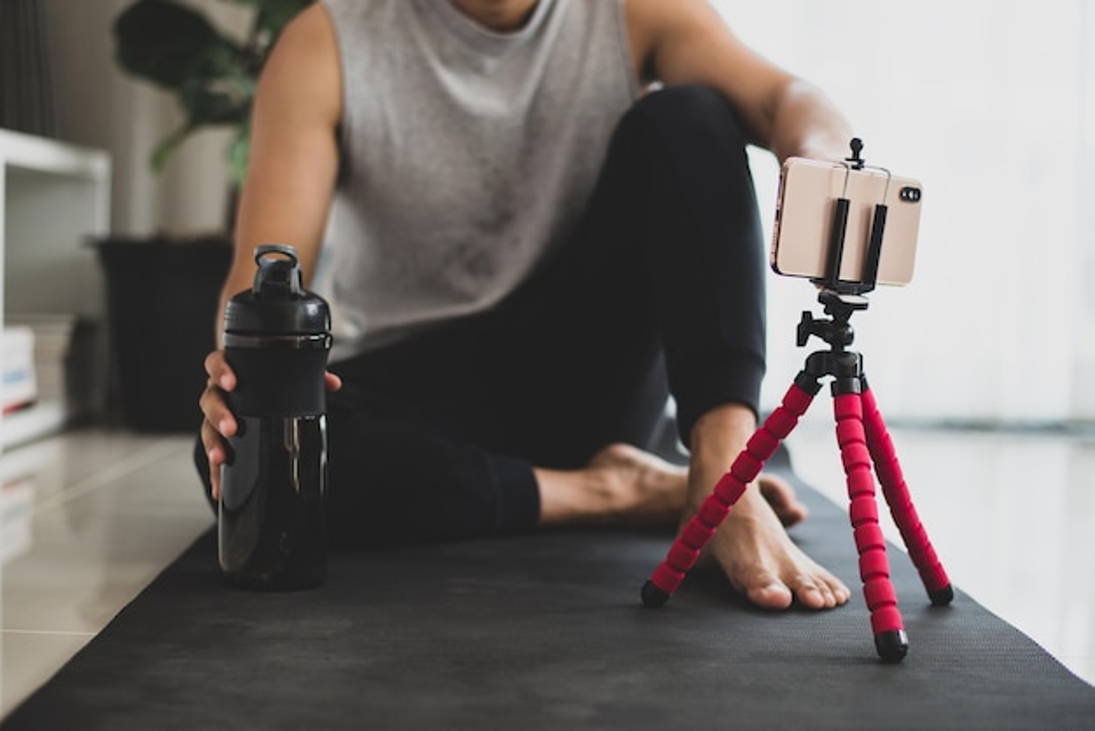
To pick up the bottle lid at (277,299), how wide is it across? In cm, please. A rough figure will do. About 6 cm
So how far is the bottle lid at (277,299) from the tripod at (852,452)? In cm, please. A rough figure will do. About 38 cm
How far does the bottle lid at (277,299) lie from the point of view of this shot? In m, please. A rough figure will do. About 1.28 m
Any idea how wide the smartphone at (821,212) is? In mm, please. About 67 mm
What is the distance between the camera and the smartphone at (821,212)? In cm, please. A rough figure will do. About 116 cm
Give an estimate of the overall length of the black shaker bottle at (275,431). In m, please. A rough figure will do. About 0.23 m
